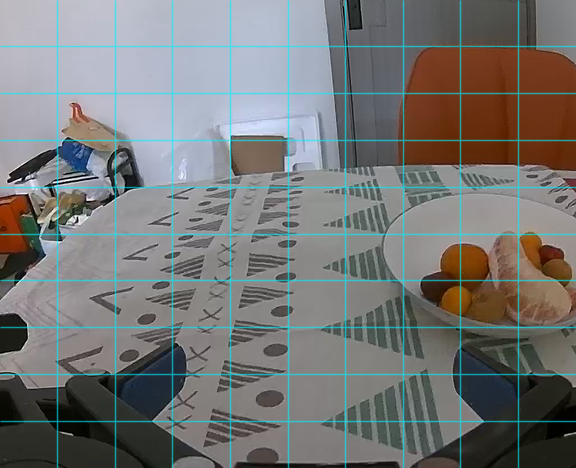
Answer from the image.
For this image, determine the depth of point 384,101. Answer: 5.5ft.
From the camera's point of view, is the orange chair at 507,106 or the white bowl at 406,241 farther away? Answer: It would be the orange chair.
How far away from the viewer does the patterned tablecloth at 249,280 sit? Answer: 1.3ft or so.
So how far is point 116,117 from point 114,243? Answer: Just about 5.3ft.
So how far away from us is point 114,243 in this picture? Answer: Roughly 1.7ft from the viewpoint.
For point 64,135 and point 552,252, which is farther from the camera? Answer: Point 64,135 lies farther out.
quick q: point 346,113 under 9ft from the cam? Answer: Yes
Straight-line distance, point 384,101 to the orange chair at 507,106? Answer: It comes to 3.2ft.
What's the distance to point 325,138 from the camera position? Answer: Its depth is about 5.9ft.
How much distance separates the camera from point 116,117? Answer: I'd estimate 6.2ft.
